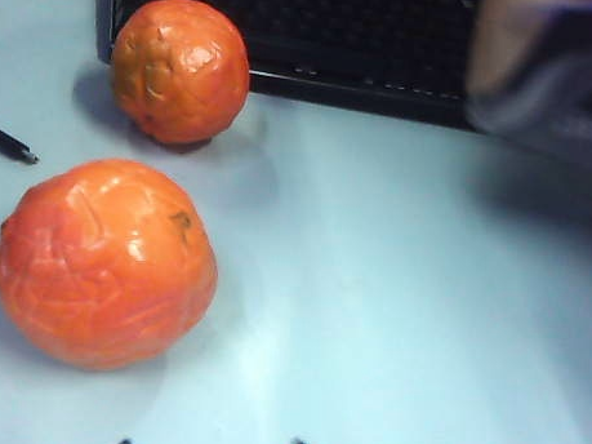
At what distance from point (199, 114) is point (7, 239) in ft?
0.438

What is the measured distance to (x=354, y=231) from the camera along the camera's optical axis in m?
0.338

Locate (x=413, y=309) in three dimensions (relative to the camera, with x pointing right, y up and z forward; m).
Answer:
(0.062, -0.046, 0.312)

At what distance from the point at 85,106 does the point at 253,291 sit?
5.92 inches

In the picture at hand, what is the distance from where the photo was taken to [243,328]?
266mm

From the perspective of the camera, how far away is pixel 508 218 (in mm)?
402

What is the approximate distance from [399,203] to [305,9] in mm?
165

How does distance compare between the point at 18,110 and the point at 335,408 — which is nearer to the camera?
the point at 335,408

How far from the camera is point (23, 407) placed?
208 millimetres

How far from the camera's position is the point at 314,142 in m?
0.386

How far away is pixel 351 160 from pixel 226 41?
0.402 feet

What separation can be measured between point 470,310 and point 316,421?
123 millimetres

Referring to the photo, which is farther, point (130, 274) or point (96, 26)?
point (96, 26)

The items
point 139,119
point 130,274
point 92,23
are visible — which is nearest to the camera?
point 130,274

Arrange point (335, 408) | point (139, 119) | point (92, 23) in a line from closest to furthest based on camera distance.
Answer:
point (335, 408), point (139, 119), point (92, 23)

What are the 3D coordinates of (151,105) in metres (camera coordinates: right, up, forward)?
(-0.074, 0.060, 0.298)

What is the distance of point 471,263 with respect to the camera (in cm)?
35.6

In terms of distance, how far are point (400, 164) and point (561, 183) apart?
144 millimetres

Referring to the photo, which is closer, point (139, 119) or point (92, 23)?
point (139, 119)

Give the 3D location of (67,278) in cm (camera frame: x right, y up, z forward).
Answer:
(-7.2, -1.8, 18.4)

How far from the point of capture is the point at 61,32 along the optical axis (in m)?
0.372

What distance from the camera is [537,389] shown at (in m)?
0.303

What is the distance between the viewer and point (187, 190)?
314 millimetres
